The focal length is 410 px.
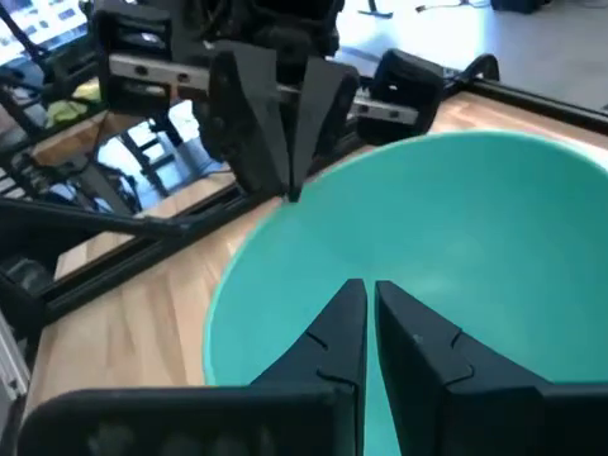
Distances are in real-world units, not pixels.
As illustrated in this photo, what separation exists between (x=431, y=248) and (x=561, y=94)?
2329mm

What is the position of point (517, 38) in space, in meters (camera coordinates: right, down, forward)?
(1.487, -1.320, 2.728)

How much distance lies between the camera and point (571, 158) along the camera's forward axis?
141 millimetres

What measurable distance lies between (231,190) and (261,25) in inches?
17.54

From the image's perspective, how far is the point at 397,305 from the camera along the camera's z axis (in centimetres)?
8.8

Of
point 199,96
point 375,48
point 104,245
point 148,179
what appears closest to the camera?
point 199,96

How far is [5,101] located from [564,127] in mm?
1776

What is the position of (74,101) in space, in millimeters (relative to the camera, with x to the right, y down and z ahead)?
(-798, -440, 1502)

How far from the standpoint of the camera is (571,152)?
0.141 meters

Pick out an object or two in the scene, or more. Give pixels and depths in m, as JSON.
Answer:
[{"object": "teal-green bowl", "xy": [445, 247], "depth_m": 0.196}]

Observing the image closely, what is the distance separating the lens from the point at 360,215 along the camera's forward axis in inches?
7.89

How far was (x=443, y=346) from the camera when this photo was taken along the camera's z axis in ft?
0.225

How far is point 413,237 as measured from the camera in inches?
7.90

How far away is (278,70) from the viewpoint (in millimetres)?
221

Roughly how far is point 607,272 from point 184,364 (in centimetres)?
40.6

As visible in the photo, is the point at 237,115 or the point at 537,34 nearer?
the point at 237,115

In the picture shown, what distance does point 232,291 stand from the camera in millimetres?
170

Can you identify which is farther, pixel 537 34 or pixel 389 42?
pixel 389 42
